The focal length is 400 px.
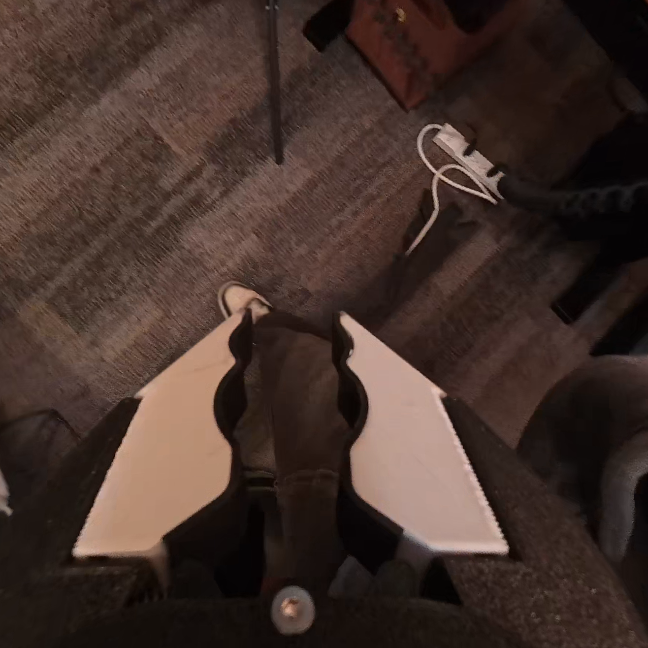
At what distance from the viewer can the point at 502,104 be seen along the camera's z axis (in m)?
1.264

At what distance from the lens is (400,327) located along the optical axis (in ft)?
3.717

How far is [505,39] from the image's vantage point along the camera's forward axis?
1285mm

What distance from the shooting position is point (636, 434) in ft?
0.582

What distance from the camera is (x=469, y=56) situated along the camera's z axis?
3.647 feet

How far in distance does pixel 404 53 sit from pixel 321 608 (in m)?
1.242

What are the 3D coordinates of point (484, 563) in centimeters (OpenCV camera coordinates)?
(2.4, 3.7, 6.0)

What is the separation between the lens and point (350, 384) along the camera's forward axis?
0.342ft

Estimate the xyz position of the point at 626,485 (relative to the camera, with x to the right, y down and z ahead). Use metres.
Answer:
(0.130, 0.072, 0.177)

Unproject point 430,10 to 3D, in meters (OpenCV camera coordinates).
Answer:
(0.224, -0.672, 0.941)

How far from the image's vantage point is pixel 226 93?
3.607ft

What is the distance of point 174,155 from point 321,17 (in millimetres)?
556

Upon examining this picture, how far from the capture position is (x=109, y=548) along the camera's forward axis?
57mm

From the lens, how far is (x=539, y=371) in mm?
1206

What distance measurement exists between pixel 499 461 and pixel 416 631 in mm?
40
